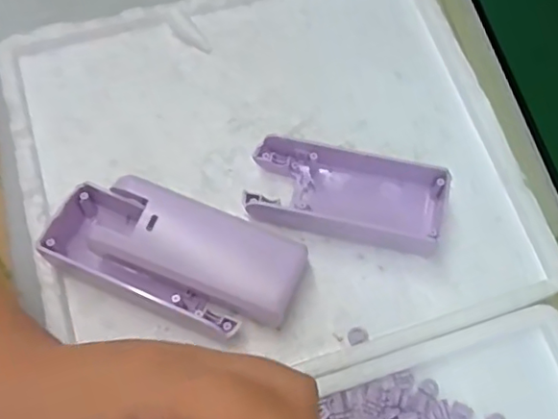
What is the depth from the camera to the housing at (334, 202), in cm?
32.5
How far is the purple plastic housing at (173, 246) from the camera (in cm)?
30.4
